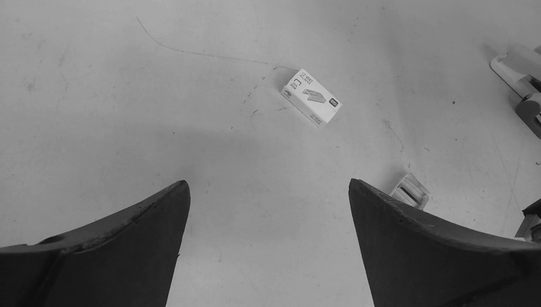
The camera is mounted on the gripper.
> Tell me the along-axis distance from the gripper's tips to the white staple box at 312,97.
Around 12.8 centimetres to go.
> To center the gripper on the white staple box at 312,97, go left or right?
My answer: right.
